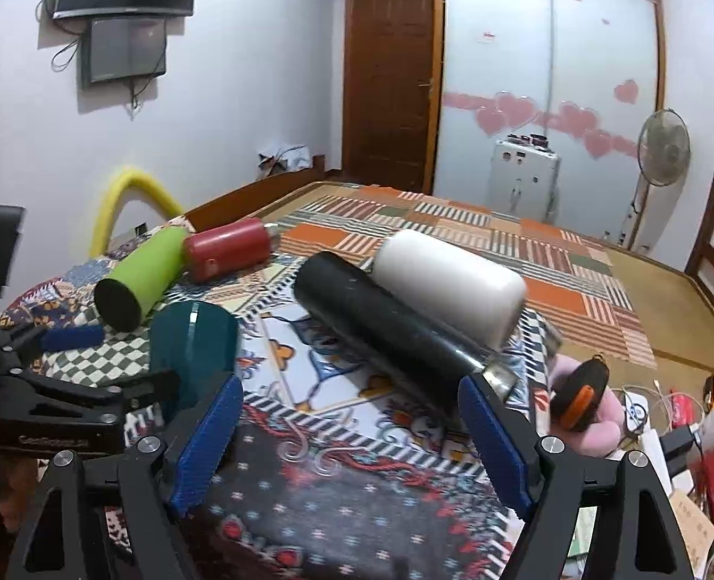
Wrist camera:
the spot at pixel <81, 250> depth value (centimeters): 94
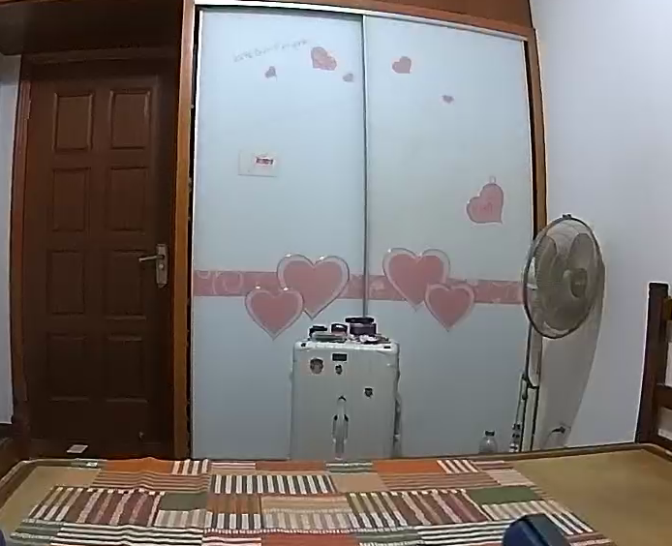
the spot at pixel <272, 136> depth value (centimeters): 237
